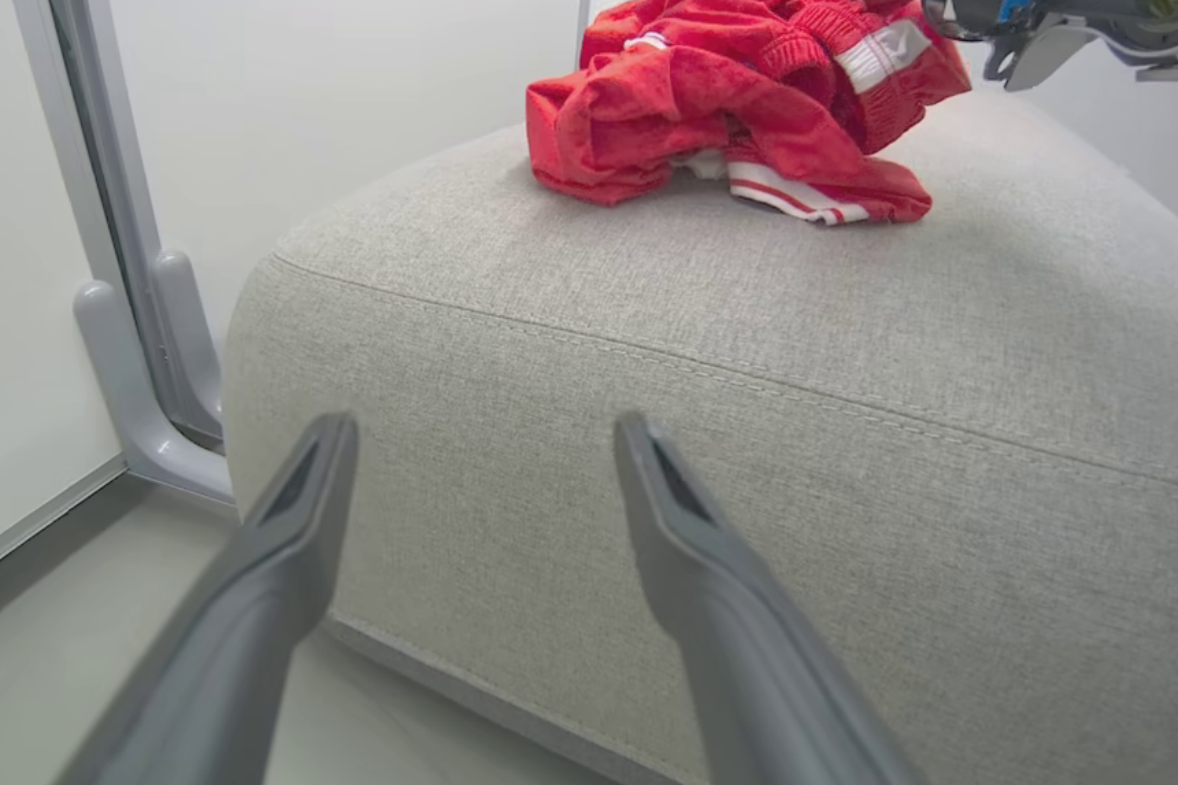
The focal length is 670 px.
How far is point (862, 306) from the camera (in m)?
0.27
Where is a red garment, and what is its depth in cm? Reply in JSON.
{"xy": [777, 66], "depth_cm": 30.6}
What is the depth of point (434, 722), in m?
0.49
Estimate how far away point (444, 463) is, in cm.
31.7
